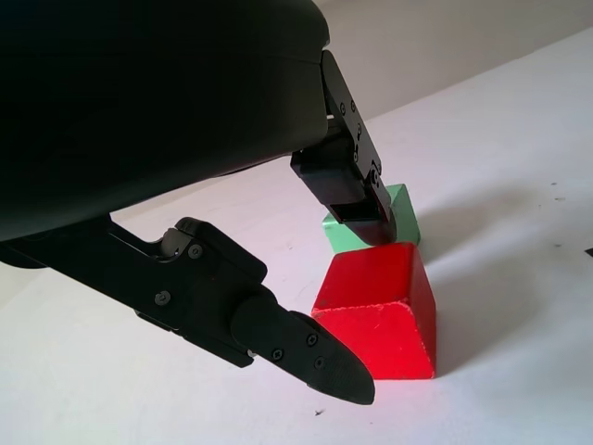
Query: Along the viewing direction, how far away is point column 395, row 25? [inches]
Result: approx. 20.7 in
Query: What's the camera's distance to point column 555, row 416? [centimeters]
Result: approx. 13.7 cm
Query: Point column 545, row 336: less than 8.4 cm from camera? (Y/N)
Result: N
